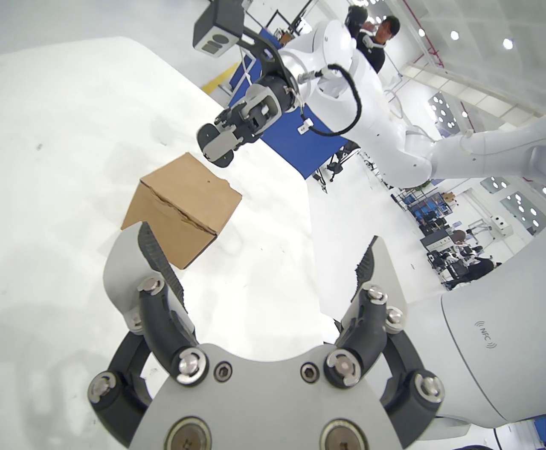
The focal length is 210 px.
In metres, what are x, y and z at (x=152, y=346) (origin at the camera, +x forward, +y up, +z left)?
(0.063, -0.037, 0.036)

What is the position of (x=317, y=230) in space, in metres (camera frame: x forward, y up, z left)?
(2.156, 0.002, -0.546)

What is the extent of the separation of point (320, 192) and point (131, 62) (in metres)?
2.657

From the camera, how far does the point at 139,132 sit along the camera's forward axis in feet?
1.017

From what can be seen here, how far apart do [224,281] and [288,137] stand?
103.3 cm

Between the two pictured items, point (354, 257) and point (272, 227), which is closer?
point (272, 227)

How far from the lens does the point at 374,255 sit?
0.104 m

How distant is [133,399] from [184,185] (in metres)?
0.173

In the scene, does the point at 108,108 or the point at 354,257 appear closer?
the point at 108,108

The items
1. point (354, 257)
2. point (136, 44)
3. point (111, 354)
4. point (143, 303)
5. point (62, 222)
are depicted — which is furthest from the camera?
point (354, 257)

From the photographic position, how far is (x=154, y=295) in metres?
0.074

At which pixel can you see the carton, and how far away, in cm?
(181,208), 18.2 cm

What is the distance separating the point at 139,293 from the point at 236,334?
18.9cm

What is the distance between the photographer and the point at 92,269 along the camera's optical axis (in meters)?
0.180

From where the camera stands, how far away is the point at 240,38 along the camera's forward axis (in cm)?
21.4

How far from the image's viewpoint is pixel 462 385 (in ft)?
0.847

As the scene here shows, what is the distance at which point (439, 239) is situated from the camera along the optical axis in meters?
5.042

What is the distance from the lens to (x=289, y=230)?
0.444 metres
